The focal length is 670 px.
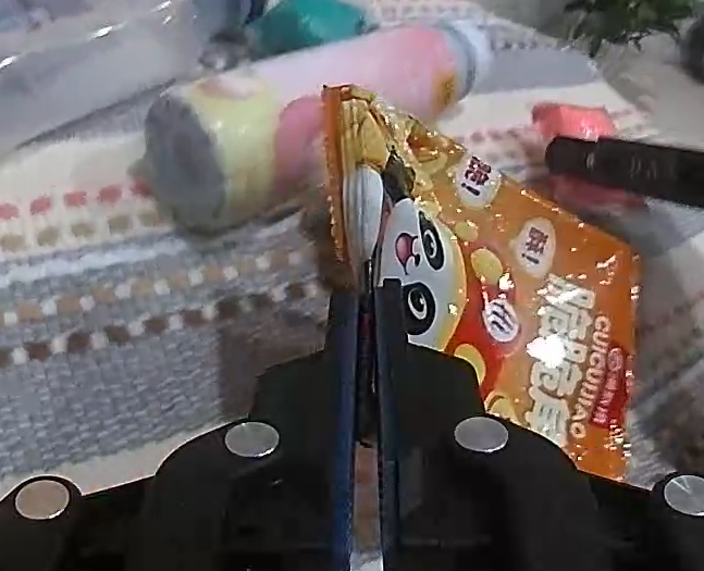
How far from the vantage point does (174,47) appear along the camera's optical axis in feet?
0.862

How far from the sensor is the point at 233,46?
304 millimetres

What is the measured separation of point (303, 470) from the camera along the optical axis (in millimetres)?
84

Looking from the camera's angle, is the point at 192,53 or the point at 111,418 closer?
the point at 111,418

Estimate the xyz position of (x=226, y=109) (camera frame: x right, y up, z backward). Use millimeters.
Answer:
(-40, 54, -203)

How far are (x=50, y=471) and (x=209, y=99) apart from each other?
122 mm

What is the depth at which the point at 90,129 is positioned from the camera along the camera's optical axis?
0.247 m

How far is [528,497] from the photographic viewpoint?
0.243ft

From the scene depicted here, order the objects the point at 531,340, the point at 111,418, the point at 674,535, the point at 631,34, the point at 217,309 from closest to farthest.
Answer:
1. the point at 674,535
2. the point at 531,340
3. the point at 111,418
4. the point at 217,309
5. the point at 631,34

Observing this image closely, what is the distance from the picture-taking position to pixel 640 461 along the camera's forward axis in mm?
230

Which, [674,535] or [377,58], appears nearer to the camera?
[674,535]

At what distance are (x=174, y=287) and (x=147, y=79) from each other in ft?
0.326

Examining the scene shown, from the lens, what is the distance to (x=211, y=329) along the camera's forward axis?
21.4 cm

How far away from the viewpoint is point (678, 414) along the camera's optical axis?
0.249 m

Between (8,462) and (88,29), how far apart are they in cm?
14.6

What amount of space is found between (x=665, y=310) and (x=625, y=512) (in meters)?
0.234

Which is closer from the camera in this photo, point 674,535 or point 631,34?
point 674,535

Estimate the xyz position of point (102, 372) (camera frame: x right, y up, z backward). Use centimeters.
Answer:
(-7.4, -2.9, -19.2)

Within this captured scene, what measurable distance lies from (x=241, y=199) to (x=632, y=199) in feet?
0.652

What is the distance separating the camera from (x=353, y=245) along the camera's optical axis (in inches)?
5.40

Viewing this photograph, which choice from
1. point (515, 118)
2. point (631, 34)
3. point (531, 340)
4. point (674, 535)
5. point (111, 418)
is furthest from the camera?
point (631, 34)

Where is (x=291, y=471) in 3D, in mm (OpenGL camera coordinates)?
(-8, -24, -84)

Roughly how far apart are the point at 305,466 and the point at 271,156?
146 mm
